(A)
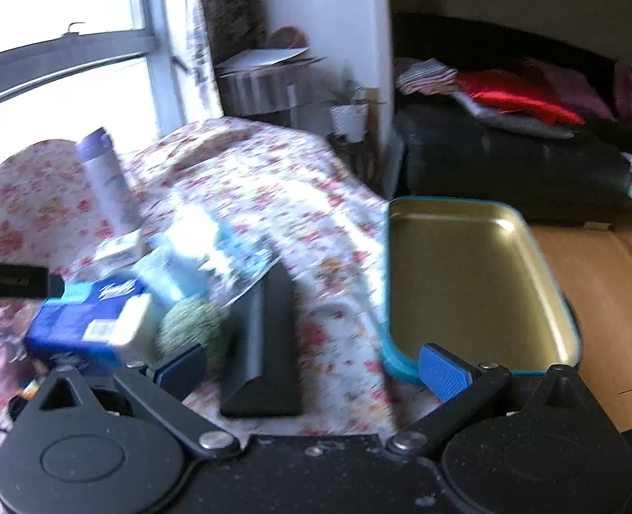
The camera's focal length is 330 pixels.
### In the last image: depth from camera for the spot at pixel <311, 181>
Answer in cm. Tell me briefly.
54.9 cm or so.

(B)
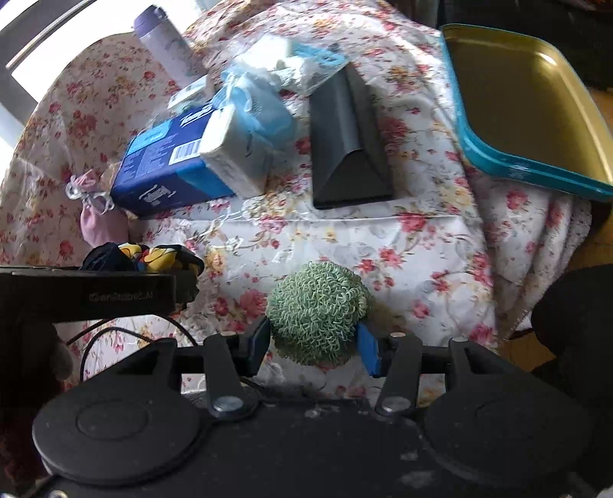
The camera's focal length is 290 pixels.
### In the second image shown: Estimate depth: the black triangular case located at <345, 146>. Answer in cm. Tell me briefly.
Estimated at 17.2 cm.

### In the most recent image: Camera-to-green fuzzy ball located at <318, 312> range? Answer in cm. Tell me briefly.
13.4 cm.

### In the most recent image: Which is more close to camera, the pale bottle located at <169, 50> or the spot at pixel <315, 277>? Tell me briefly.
The spot at pixel <315, 277>, I think.

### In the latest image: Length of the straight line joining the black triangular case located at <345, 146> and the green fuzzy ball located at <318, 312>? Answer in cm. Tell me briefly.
10.5 cm

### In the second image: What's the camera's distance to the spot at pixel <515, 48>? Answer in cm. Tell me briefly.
Maybe 26.5 cm.

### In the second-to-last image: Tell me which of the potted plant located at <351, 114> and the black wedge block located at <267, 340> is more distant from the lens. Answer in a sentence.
I'd go with the potted plant.

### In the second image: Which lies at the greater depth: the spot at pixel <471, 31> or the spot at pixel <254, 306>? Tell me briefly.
Looks like the spot at pixel <471, 31>.

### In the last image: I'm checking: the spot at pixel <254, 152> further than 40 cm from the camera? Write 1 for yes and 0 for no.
0

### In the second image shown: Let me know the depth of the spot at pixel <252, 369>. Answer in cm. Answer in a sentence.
The depth is 10.1 cm.

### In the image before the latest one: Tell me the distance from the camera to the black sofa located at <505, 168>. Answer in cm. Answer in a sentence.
It's 90.1 cm away.

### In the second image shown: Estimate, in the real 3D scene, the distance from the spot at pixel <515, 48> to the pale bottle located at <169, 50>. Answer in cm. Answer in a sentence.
That's roughly 55.4 cm.

